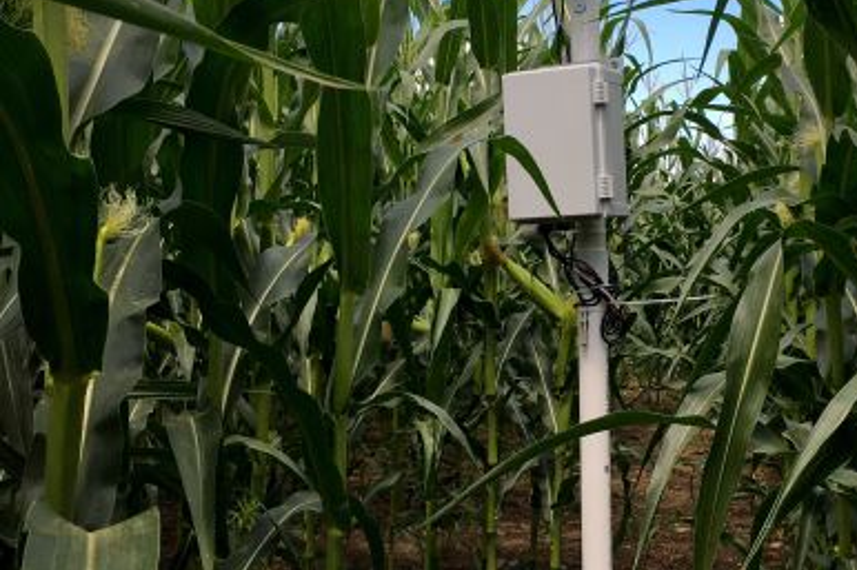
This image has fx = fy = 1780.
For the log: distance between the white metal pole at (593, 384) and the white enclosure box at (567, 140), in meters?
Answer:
Approx. 0.4m.
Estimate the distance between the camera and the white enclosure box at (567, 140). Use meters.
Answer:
Approx. 3.0m.
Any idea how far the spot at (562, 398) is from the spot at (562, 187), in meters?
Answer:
Approx. 0.8m.
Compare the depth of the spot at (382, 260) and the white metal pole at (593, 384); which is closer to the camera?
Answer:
The spot at (382, 260).
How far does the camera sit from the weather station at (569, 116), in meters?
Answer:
Approx. 3.0m.
